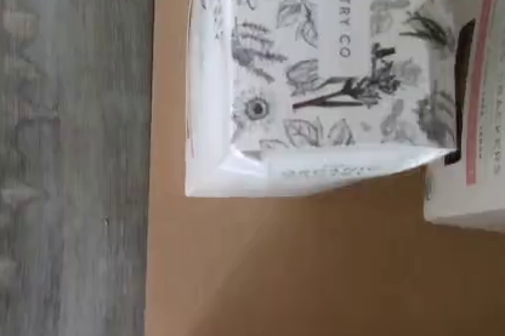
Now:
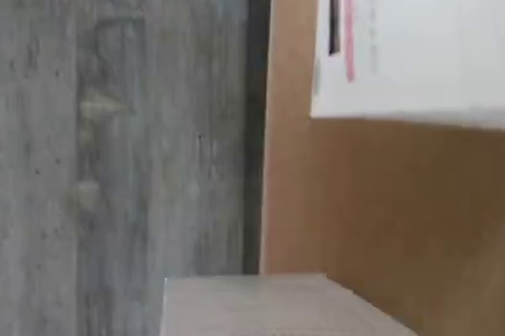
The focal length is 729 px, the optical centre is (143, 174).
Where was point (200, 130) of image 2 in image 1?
[107, 214]
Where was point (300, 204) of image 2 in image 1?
[177, 268]
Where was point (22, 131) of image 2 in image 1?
out of view
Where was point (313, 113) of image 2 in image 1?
[187, 193]
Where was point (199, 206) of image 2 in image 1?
[106, 282]
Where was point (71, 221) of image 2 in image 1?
out of view
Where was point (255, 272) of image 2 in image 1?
out of view
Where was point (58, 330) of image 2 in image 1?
out of view
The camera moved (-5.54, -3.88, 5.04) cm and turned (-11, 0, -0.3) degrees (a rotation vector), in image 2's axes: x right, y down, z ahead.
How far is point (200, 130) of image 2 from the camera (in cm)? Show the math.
Same point in image 1: (107, 214)
Lens distortion: small
Without the rotation = (107, 214) rotated by (11, 0, 0.3) degrees = (107, 73)
Parallax in x = 107 - 200 = -93 px
Pixels from centre = 107 - 143 = -36 px
Depth = (focal length * move right - pixels from centre * move ahead) / parallax = (729 * (-5.54) - (-36) * 5.04) / (-93) = (-4038.66 - (-181.44)) / (-93) = -3857.22 / (-93) = 41.5 cm
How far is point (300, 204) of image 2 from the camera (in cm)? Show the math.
Same point in image 1: (177, 268)
Lens distortion: small
Without the rotation = (177, 268) rotated by (11, 0, 0.3) degrees = (177, 128)
Parallax in x = 177 - 300 = -123 px
Pixels from centre = 177 - 143 = 34 px
Depth = (focal length * move right - pixels from centre * move ahead) / parallax = (729 * (-5.54) - 34 * 5.04) / (-123) = (-4038.66 - 171.36) / (-123) = -4210.02 / (-123) = 34.2 cm
